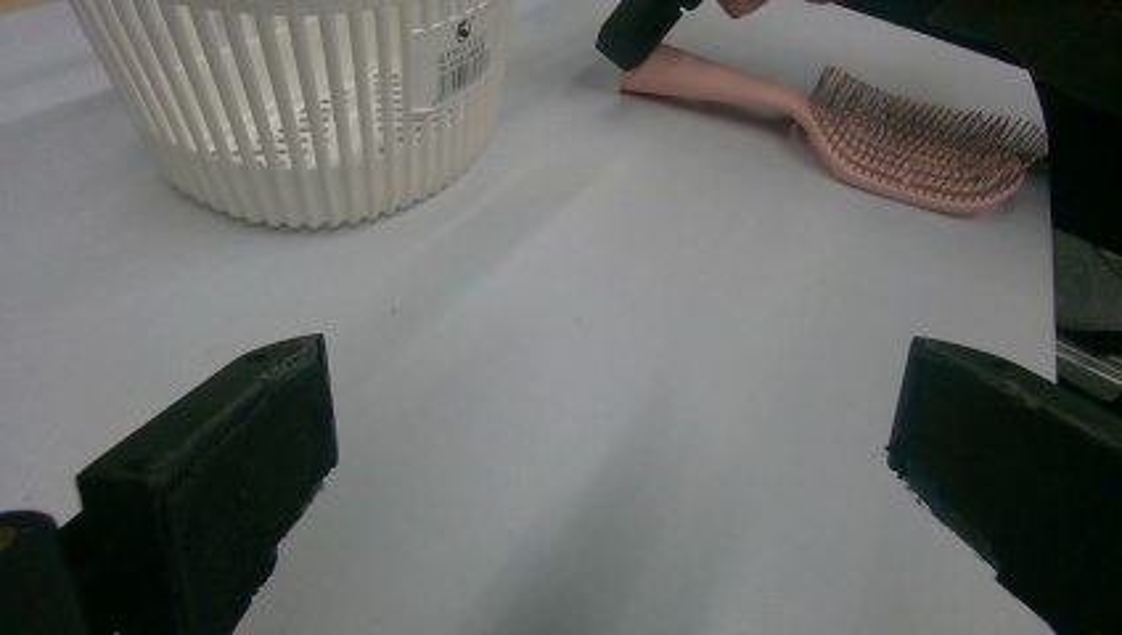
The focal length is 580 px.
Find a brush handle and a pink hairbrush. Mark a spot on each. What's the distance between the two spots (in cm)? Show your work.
Brush handle: at (676, 72), depth: about 31.0 cm
Pink hairbrush: at (938, 157), depth: about 32.2 cm
Difference across the image: about 15.7 cm
Depth difference = 32.2 - 31.0 = 1.2 cm
Total distance = sqrt(difference across the image^2 + depth difference^2) = sqrt(15.7^2 + 1.2^2) = 15.7 cm
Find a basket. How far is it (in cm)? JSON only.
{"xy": [313, 104], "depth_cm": 18.0}
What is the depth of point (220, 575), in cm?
6.4
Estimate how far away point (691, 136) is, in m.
0.314
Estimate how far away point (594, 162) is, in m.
0.283
